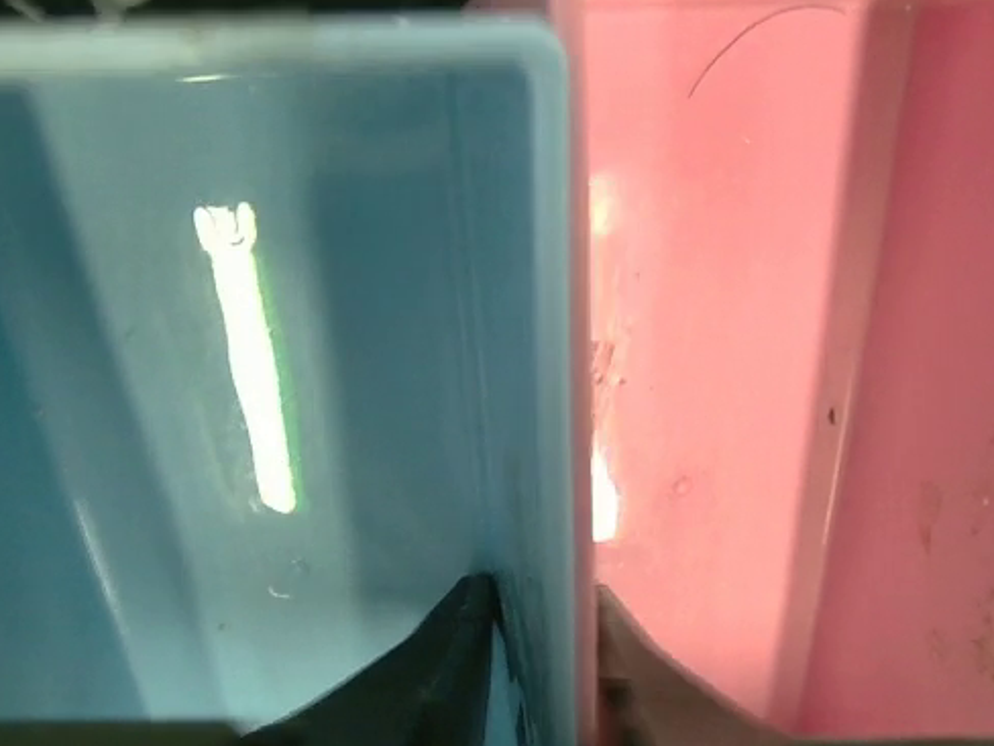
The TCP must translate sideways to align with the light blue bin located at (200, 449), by 6 cm to the left.
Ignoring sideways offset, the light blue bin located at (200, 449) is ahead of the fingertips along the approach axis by 2 cm.
